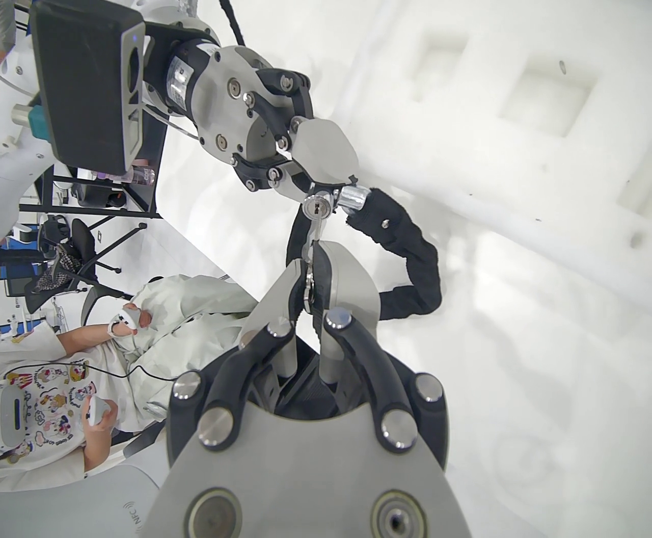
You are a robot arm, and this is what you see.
Not the pixel distance, the real one: how far is point <519, 447> from point <406, 343>?
Options: 22.5cm | 13.7cm
13.7cm
Of point <64, 230> and point <557, 157>, which one is farther from the camera?
Options: point <557, 157> | point <64, 230>
point <64, 230>
depth from camera for point <539, 480>
Options: 9.3cm | 4.4cm | 2.1cm | 19.6cm
19.6cm
Based on this photo, what's the distance between point <188, 175> and point <64, 230>?
Options: 301.9cm | 138.1cm | 660.1cm | 1442.9cm
301.9cm
